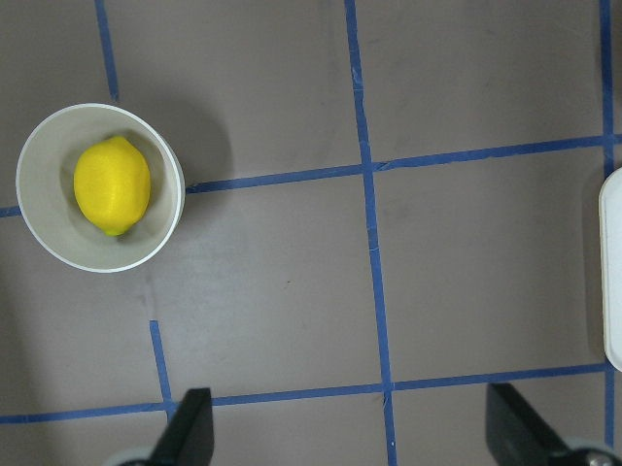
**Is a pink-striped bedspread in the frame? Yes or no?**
no

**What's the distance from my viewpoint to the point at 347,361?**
Depth: 0.492 meters.

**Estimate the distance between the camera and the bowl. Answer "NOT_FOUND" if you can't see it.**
The depth is 0.424 meters.

